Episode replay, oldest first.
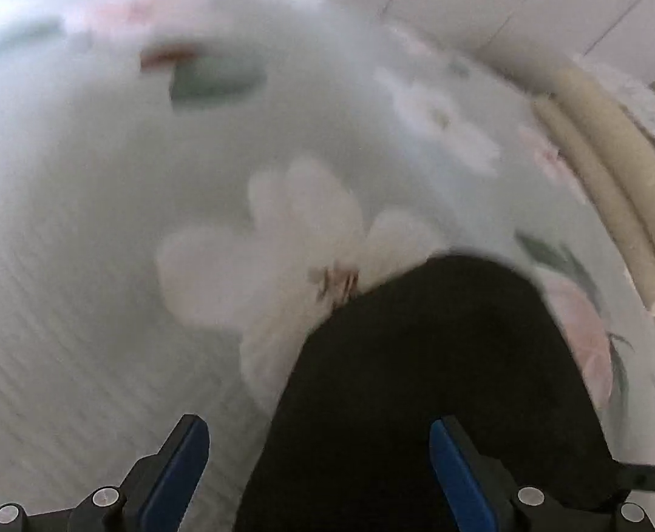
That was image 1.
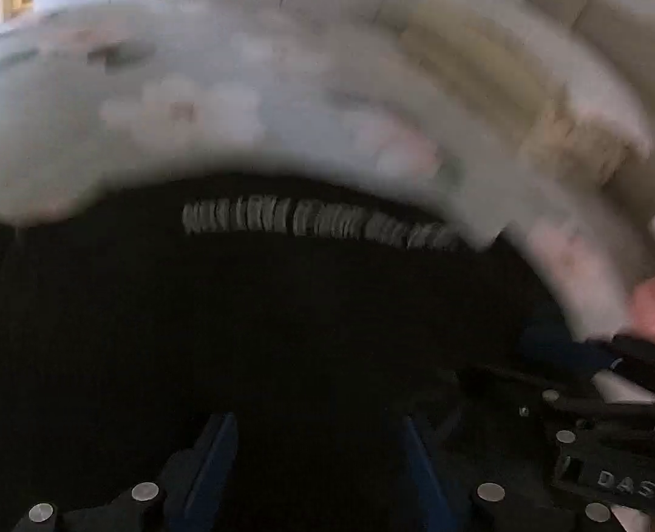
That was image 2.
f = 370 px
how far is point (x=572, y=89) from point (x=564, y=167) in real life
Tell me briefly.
Somewhere around 0.276 m.
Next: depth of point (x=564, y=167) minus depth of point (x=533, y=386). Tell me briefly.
By about 0.629 m.
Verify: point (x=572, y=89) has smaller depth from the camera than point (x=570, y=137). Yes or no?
yes
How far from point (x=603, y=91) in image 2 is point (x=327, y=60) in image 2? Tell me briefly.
Approximately 0.622 m.
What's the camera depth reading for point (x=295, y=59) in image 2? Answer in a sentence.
It's 0.634 m away.
